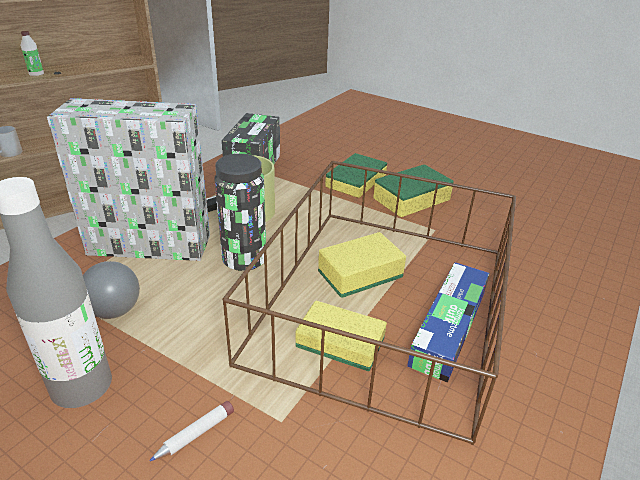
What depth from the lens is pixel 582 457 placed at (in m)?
0.481

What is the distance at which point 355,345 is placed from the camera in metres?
0.552

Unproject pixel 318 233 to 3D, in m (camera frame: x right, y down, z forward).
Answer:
(-0.002, -0.010, 0.763)

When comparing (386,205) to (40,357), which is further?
(386,205)

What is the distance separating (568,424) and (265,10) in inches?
156.99

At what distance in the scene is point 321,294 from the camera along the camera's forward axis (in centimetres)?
65.8

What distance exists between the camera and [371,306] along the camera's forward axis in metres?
0.642

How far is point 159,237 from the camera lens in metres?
0.686

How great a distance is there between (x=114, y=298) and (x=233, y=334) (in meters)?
0.137

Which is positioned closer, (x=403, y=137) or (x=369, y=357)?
(x=369, y=357)

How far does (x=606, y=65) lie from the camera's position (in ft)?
8.225

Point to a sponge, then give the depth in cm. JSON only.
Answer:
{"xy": [339, 344], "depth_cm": 55.3}

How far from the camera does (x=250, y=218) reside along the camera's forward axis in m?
0.641

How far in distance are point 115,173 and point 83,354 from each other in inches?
9.62

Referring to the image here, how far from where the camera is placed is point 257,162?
24.75 inches

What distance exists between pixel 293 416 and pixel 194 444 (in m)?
0.096

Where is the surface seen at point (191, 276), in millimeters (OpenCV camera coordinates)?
(-169, 48, 679)

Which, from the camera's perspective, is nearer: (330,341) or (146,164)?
(330,341)
